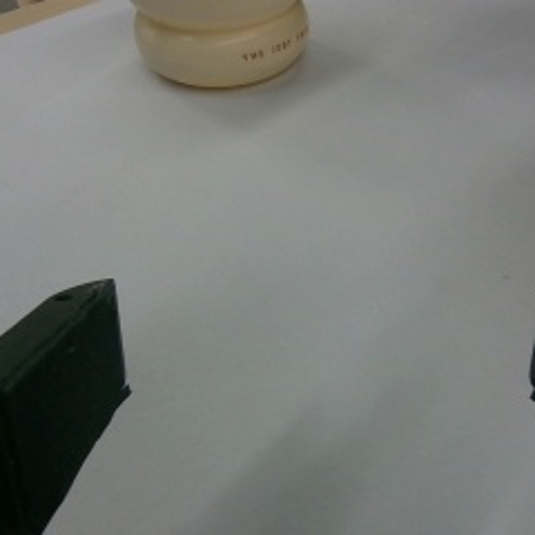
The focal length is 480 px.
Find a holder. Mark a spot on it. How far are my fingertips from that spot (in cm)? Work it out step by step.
Where the fingertips would meet: pixel (333, 295), depth ~ 11.2 cm
Holder: pixel (219, 43), depth ~ 24.8 cm
Forward = object depth - fingertip depth = 24.8 - 11.2 = 13.6 cm
Right of the fingertips ~ -4.6 cm
Down from the fingertips ~ -12.2 cm
Total distance = sqrt(forward**2 + right**2 + down**2) = sqrt(13.6**2 + (-4.6)**2 + (-12.2)**2) = 18.8 cm
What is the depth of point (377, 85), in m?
0.274
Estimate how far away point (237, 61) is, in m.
0.254
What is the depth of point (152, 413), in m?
0.147
